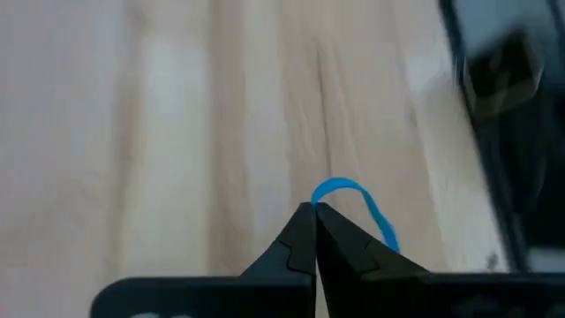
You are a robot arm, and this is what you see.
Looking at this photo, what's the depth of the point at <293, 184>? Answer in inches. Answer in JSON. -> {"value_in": 6.7}
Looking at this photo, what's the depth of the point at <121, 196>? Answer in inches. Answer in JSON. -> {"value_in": 5.9}
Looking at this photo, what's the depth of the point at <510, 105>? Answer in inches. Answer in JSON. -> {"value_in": 7.3}
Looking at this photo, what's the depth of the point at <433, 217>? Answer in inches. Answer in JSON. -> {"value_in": 7.2}
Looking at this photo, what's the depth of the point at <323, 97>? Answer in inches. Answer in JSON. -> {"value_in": 7.6}
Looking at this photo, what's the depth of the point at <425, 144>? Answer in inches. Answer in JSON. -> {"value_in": 7.8}
